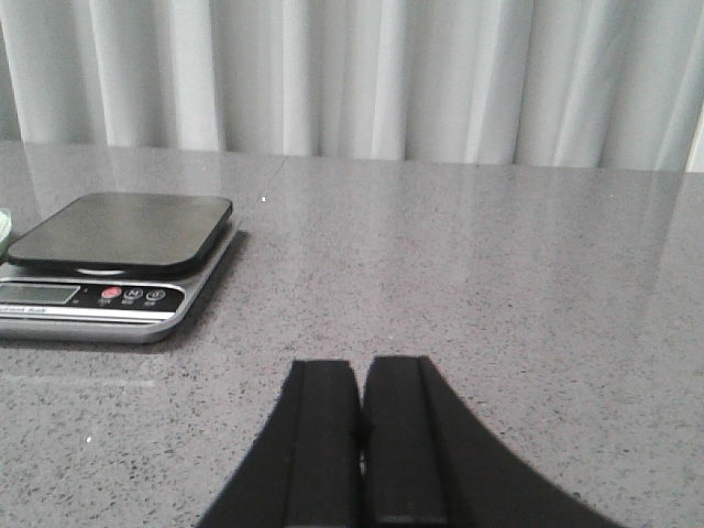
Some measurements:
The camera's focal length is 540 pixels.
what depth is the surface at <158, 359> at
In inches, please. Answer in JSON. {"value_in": 12.9}
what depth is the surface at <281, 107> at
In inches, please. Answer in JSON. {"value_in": 30.7}
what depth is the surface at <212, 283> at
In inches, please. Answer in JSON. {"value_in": 16.5}
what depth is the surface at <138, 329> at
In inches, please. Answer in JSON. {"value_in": 12.7}
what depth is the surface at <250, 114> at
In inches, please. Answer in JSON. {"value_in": 31.3}
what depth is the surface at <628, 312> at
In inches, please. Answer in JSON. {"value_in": 15.7}
